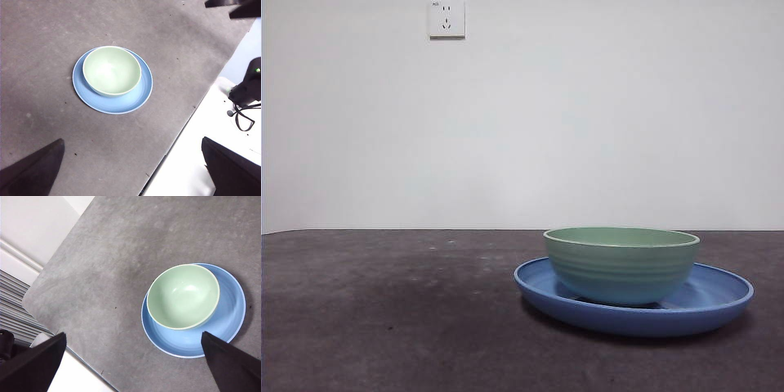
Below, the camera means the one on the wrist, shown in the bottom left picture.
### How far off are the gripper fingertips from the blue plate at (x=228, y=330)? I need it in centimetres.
Looks like 25.5 cm.

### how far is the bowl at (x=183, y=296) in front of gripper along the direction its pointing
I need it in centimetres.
Around 26.3 cm forward.

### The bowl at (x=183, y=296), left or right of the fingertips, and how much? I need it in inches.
About 4.2 in right, I think.

